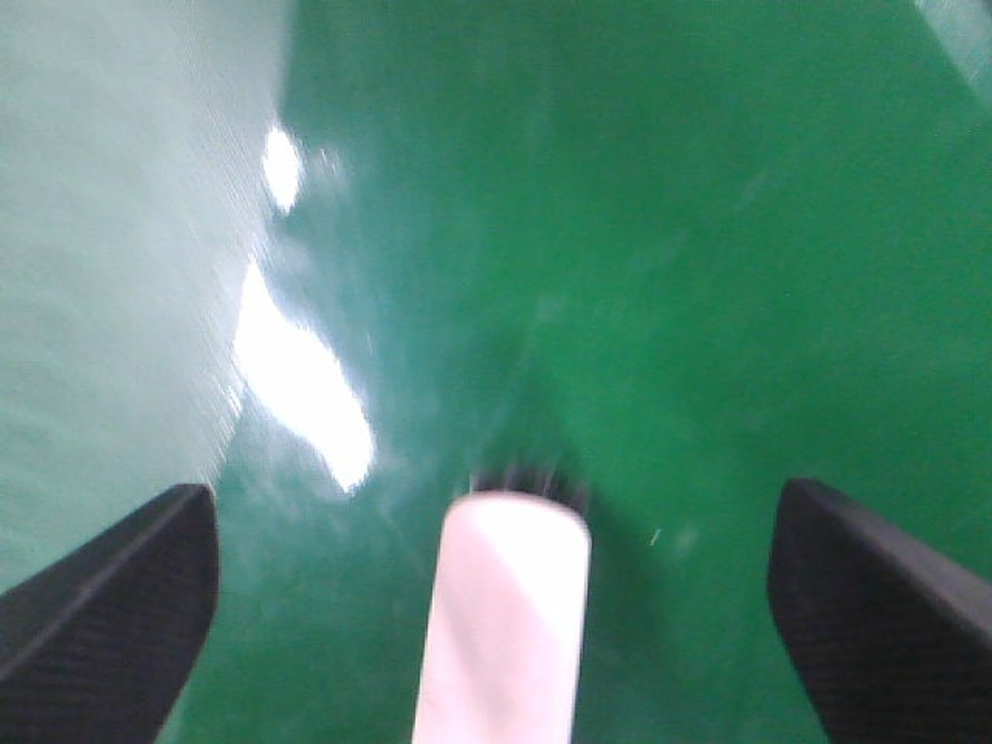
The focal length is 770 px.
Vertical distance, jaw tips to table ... 13.1 centimeters
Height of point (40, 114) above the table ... 0.0 centimeters
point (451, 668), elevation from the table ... 5.4 centimeters
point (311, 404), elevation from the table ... 0.0 centimeters
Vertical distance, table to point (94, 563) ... 16.6 centimeters
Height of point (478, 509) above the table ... 5.5 centimeters
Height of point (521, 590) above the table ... 5.5 centimeters
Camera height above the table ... 25.3 centimeters
